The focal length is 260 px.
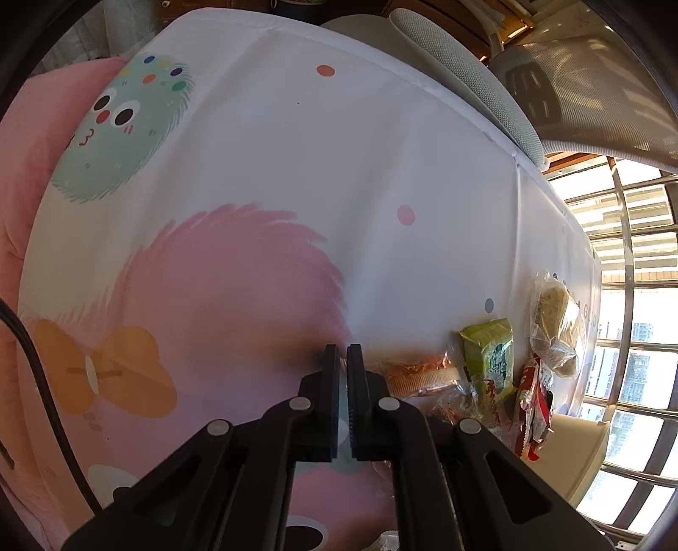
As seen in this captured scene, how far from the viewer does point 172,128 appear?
9.5 centimetres

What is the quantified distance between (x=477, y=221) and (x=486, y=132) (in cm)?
9.0

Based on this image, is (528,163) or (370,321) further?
(528,163)

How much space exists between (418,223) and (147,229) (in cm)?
13.7

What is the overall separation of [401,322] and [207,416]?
0.102 metres

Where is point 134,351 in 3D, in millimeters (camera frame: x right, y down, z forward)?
(-93, 29, 90)

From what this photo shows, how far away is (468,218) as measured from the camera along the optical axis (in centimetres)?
14.3

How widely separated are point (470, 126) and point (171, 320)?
227mm

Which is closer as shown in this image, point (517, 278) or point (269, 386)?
point (269, 386)

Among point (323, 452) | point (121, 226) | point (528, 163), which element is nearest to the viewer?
point (323, 452)

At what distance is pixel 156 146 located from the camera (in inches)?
3.67

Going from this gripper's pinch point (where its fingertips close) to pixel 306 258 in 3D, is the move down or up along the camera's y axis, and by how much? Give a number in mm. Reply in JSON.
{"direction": "up", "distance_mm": 48}

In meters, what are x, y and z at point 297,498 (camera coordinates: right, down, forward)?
(-0.022, 0.113, 0.105)

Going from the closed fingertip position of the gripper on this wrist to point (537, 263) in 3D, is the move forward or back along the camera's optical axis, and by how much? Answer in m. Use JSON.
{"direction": "forward", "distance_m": 0.040}

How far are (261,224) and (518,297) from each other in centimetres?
17.6

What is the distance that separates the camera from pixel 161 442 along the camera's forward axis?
0.086 m

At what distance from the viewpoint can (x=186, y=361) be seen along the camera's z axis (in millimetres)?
95

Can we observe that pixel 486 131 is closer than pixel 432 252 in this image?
No

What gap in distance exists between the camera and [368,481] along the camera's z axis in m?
0.117

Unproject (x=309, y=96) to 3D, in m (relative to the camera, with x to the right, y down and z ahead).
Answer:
(-0.016, -0.106, 0.116)

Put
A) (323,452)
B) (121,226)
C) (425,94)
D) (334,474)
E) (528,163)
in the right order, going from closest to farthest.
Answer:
(323,452)
(121,226)
(334,474)
(425,94)
(528,163)

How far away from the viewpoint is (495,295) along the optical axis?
0.490ft

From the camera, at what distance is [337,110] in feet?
0.395

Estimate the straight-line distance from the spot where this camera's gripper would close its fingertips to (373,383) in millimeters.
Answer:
41

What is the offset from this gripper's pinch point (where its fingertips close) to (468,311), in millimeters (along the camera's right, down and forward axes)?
(77, -21, 9)

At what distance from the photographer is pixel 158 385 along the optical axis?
9.0 centimetres

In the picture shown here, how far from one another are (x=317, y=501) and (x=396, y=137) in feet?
0.688
